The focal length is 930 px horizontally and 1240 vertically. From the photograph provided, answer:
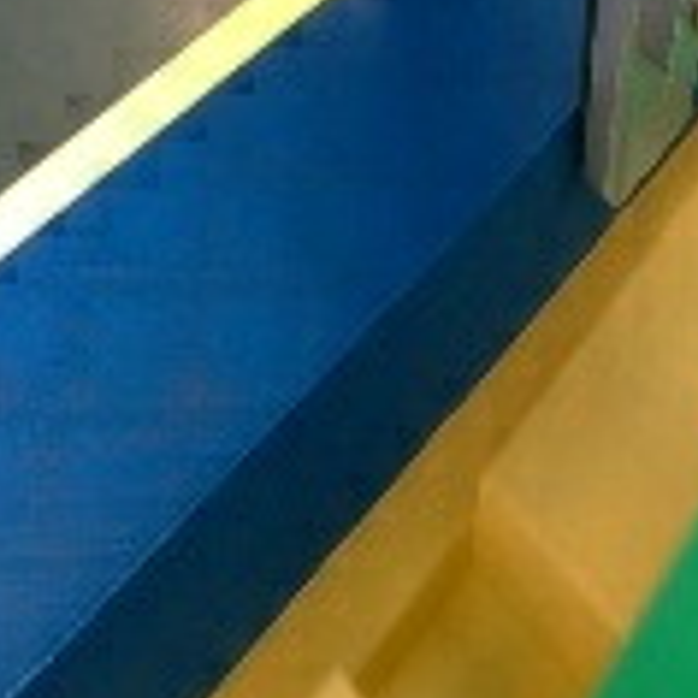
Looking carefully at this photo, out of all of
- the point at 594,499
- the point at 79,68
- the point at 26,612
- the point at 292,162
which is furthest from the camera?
the point at 79,68

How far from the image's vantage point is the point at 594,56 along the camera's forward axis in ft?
0.397

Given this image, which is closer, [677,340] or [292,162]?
[292,162]

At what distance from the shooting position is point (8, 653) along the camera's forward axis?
103 millimetres

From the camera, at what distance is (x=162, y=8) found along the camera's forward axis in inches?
11.37

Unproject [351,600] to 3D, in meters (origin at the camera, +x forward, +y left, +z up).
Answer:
(0.158, -0.001, -0.031)

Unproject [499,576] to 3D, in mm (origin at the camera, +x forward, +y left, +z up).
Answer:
(169, -28, -31)

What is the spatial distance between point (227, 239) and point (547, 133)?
0.149 ft

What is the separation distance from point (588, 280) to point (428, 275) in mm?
69

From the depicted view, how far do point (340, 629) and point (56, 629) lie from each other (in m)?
0.062

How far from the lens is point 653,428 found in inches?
6.25

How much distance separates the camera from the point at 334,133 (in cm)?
13.0

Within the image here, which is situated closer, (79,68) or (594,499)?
(594,499)

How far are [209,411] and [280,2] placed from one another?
4.51 inches

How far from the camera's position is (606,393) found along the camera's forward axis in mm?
163

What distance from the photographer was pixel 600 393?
6.40 inches

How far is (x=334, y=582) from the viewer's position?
0.522 feet

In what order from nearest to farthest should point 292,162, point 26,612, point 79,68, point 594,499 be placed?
point 26,612
point 292,162
point 594,499
point 79,68

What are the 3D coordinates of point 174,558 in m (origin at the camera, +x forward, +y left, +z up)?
(0.109, 0.019, -0.017)

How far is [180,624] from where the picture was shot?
117mm

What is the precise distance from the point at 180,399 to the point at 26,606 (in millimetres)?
23

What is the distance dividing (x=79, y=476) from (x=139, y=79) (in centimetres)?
18.2

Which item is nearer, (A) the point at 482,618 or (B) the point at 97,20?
(A) the point at 482,618
